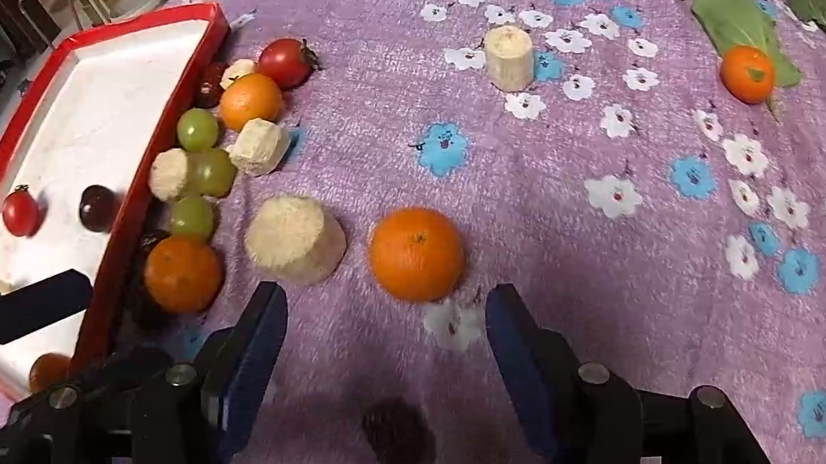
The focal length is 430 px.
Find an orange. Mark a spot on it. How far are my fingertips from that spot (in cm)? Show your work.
Where the fingertips would meet: pixel (388, 298), depth ≈ 12.9 cm
Orange: pixel (417, 253), depth ≈ 14.9 cm
Ahead = object depth − fingertip depth = 14.9 − 12.9 = 2.0 cm
Right of the fingertips ≈ 1.0 cm
Down from the fingertips ≈ -1.1 cm
Total distance = √(ahead² + right² + down²) = √(2.0² + 1.0² + (-1.1)²) = 2.5 cm
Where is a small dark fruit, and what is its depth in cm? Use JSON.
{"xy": [398, 433], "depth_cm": 13.8}
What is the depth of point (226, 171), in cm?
21.4
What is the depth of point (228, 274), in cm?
18.9
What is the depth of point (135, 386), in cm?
9.4
